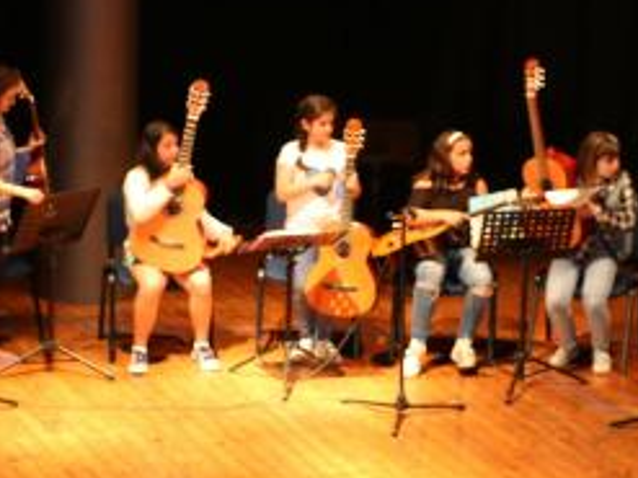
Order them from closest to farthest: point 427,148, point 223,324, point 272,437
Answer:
point 272,437 → point 223,324 → point 427,148

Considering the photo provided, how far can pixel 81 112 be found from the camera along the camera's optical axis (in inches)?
395

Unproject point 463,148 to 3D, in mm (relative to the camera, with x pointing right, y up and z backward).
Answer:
(654, 409, -8791)

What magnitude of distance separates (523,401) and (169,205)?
180cm

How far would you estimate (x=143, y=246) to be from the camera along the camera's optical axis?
8.79m

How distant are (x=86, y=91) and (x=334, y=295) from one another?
2088mm

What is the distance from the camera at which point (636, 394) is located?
28.6 ft

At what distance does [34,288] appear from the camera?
9173 millimetres

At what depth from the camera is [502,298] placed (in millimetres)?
10506

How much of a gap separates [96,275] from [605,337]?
277 centimetres

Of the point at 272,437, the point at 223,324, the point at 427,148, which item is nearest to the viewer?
the point at 272,437

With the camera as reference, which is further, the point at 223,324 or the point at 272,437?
the point at 223,324

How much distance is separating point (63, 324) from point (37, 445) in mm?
2037

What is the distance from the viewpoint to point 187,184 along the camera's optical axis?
344 inches

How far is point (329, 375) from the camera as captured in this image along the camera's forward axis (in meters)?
8.90

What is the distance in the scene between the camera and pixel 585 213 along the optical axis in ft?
29.0

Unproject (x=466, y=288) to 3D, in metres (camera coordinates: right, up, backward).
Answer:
(0.68, -0.23, -9.05)

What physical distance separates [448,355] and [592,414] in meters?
1.08

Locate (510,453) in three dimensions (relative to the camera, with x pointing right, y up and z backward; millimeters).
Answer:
(765, -856, -7821)

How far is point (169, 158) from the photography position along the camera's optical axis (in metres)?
8.67

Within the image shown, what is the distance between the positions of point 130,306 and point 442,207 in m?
2.11

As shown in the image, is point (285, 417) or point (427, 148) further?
point (427, 148)

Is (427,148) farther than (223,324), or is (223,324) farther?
(427,148)
